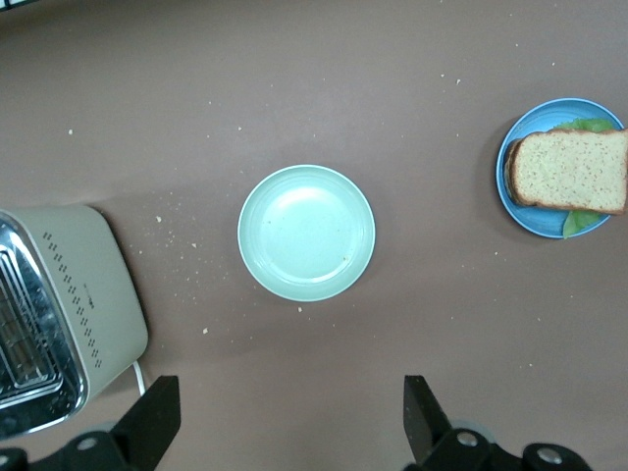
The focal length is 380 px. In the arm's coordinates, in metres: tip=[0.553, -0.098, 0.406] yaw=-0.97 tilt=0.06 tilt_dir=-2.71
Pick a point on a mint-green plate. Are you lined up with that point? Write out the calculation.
Mint-green plate: pixel (306, 226)
Spot straight below the gripper: (313, 241)
Offset right in the picture ≈ -0.009 m
Offset up in the picture ≈ 0.023 m
Picture right, in the arm's axes = (cos(yaw), sin(yaw)) = (cos(-0.97), sin(-0.97)) = (0.565, -0.825)
Picture up, in the arm's axes = (-sin(yaw), cos(yaw)) = (0.825, 0.565)
Move = offset right × picture right + offset up × picture up = -0.009 × (0.565, -0.825) + 0.023 × (0.825, 0.565) = (0.014, 0.020) m
New position = tip + move = (0.553, -0.098) + (0.014, 0.020) = (0.567, -0.078) m
Distance to move = √(0.014² + 0.020²) = 0.024 m
Lined up (within 0.02 m)? 0.024 ≥ 0.02, so no
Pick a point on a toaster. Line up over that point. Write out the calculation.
Toaster: pixel (73, 326)
Spot straight below the gripper: (313, 241)
Offset right in the picture ≈ -0.263 m
Offset up in the picture ≈ -0.064 m
Picture right, in the arm's axes = (cos(yaw), sin(yaw)) = (cos(-0.97), sin(-0.97)) = (0.565, -0.825)
Picture up, in the arm's axes = (-sin(yaw), cos(yaw)) = (0.825, 0.565)
Move = offset right × picture right + offset up × picture up = -0.263 × (0.565, -0.825) + (-0.064) × (0.825, 0.565) = (-0.201, 0.181) m
New position = tip + move = (0.553, -0.098) + (-0.201, 0.181) = (0.352, 0.083) m
Distance to move = √((-0.201)² + 0.181²) = 0.270 m
Lined up before the move (within 0.02 m)? 0.270 ≥ 0.02, so no
